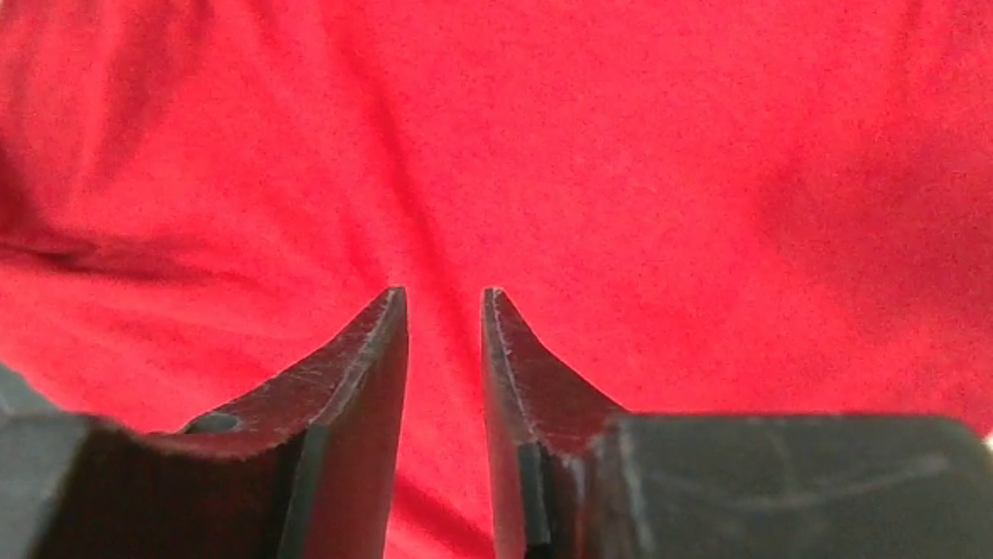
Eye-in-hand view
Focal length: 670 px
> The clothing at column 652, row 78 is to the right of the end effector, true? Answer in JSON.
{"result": true}
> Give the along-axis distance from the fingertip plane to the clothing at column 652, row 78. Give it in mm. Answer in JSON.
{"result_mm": 105}
